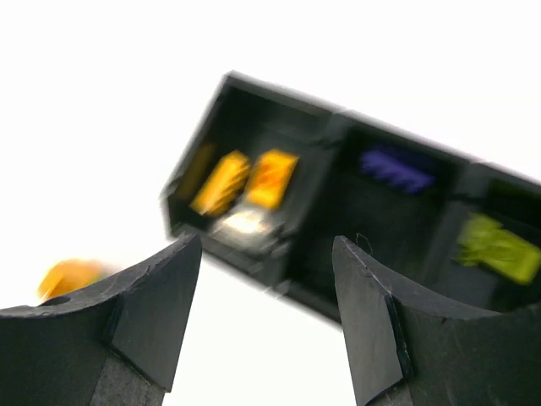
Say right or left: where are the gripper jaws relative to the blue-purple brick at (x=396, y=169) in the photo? left
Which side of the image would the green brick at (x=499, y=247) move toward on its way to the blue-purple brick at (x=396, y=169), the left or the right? left
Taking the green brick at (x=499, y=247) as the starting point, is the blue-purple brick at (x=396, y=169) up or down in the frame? up
